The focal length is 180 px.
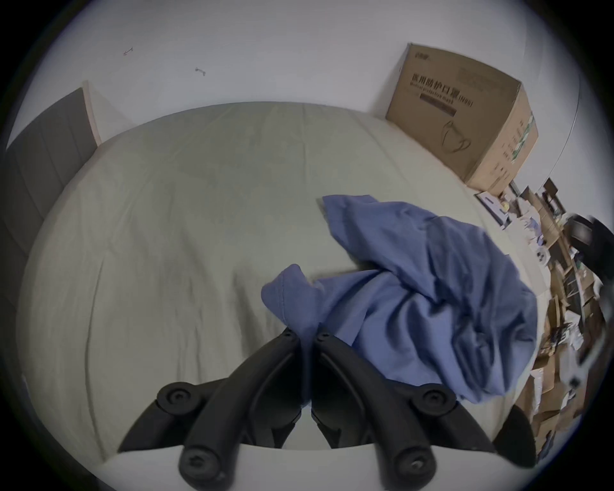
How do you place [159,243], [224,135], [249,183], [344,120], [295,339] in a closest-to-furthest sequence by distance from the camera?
[295,339] → [159,243] → [249,183] → [224,135] → [344,120]

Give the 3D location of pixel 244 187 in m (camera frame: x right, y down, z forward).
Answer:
(-0.077, -0.072, 0.207)

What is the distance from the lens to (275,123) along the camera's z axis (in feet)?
1.114

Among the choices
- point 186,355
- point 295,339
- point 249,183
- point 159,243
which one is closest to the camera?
point 295,339

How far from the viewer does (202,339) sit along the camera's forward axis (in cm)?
11.3

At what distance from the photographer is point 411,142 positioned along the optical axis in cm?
50.8

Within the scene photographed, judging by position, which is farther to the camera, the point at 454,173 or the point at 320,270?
the point at 454,173

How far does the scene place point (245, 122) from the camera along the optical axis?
12.83 inches

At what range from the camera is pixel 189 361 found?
0.100 m

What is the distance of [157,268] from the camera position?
0.430ft

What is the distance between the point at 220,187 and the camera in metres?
0.200

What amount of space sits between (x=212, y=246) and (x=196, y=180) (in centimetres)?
11.4

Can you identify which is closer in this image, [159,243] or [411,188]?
[159,243]

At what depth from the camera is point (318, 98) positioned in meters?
0.601

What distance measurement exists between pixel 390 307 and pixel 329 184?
0.173m

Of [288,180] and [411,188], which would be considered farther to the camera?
[411,188]

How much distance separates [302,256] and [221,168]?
0.172 metres

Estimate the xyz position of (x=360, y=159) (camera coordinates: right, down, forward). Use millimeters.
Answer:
(101, -165, 310)

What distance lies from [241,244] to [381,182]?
243 mm

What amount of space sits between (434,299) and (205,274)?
22.7 cm

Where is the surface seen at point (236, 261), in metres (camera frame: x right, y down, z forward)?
(-0.064, 0.014, 0.155)

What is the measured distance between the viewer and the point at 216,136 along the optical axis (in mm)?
276

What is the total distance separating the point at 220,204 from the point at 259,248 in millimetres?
75
